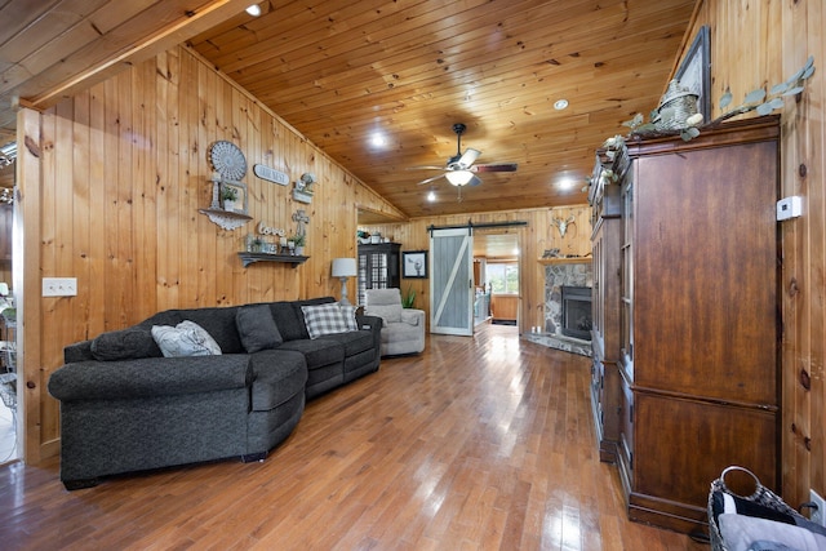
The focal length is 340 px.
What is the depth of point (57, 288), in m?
2.37
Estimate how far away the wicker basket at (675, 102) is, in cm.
167.4
